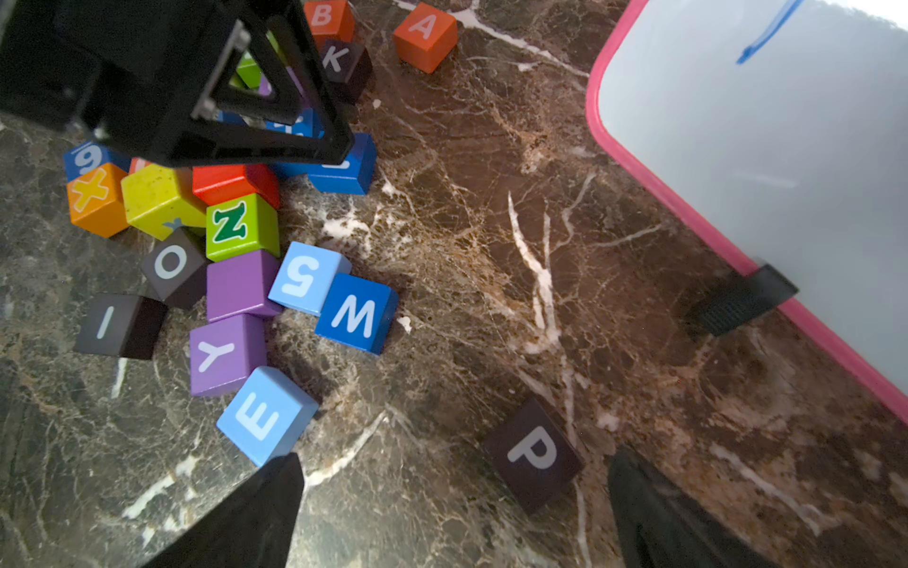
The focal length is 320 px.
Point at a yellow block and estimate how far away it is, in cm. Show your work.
Location: (162, 204)
Edge pixels: (125, 210), (191, 192)
Size in the image = √((191 - 125)² + (210 - 192)²) = 68 px
Physical size ≈ 3.4 cm
Distance from the camera = focal length · physical size / size in the image = 320 · 3.4 / 68 = 16.0 cm
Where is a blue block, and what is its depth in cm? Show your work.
Location: (266, 417)
Edge pixels: (236, 394), (297, 440)
Size in the image = √((297 - 236)² + (440 - 394)²) = 76 px
Physical size ≈ 3.3 cm
Distance from the camera = focal length · physical size / size in the image = 320 · 3.3 / 76 = 13.9 cm
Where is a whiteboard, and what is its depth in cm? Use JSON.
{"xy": [767, 145], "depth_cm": 11.1}
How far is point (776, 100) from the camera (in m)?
0.107
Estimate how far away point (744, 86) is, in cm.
11.1
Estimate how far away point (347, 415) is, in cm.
15.2
